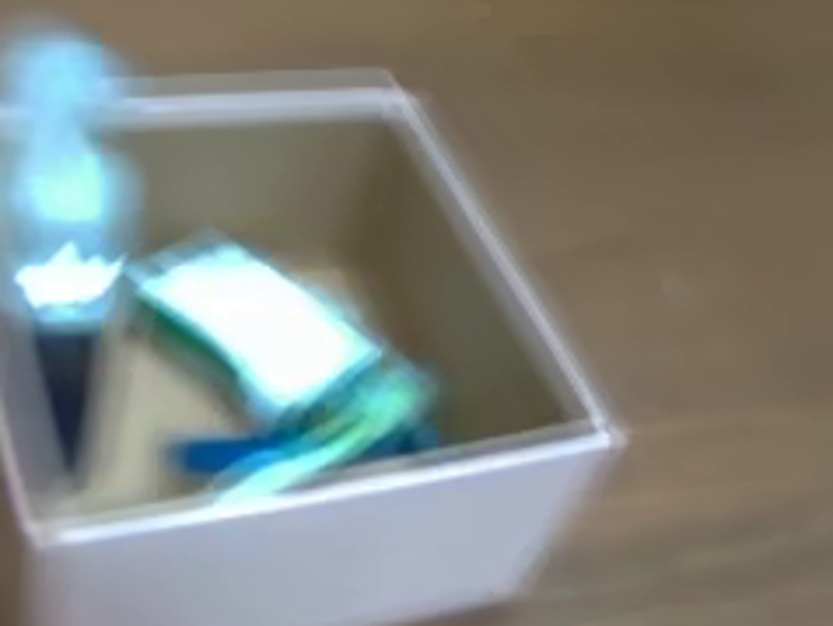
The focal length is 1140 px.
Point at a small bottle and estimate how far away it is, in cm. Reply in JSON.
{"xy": [57, 180], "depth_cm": 33.8}
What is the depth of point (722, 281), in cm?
57.8
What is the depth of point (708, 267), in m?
0.582
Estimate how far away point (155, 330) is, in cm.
46.9
